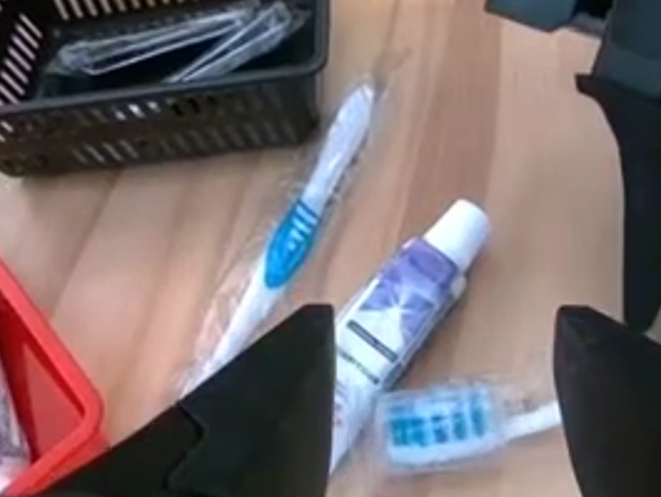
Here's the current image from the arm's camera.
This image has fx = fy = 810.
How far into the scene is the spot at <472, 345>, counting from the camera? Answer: I'd estimate 25.4 centimeters.
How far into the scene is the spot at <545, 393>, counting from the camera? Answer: I'd estimate 24.1 centimeters.
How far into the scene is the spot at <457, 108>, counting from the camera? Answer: I'd estimate 30.7 centimeters.
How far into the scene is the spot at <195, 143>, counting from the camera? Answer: I'd estimate 30.5 centimeters.
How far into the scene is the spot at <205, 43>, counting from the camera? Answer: I'd estimate 34.8 centimeters.
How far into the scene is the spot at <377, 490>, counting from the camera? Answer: I'd estimate 23.7 centimeters.
